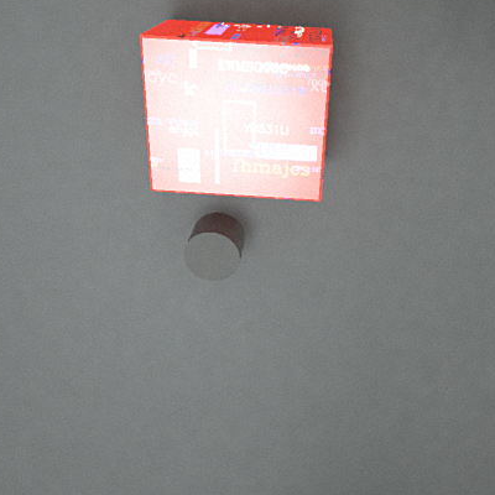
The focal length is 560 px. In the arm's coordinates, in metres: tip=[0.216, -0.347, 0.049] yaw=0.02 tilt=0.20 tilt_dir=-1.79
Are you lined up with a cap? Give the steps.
Cap: at (214, 246)
Spot straight below the gripper: (280, 172)
Error right in the picture ≈ -0.029 m
Error up in the picture ≈ -0.040 m
Picture right, in the arm's axes = (cos(yaw), sin(yaw)) = (cos(0.02), sin(0.02)) = (1.000, 0.020)
Picture up, in the arm's axes = (-sin(yaw), cos(yaw)) = (-0.020, 1.000)
Move = error right × picture right + error up × picture up = -0.029 × (1.000, 0.020) + (-0.040) × (-0.020, 1.000) = (-0.028, -0.041) m
New position = tip + move = (0.216, -0.347) + (-0.028, -0.041) = (0.188, -0.388) m
Length of the move = √((-0.028)² + (-0.041)²) = 0.050 m
Lined up (within 0.02 m)? 0.050 ≥ 0.02, so no
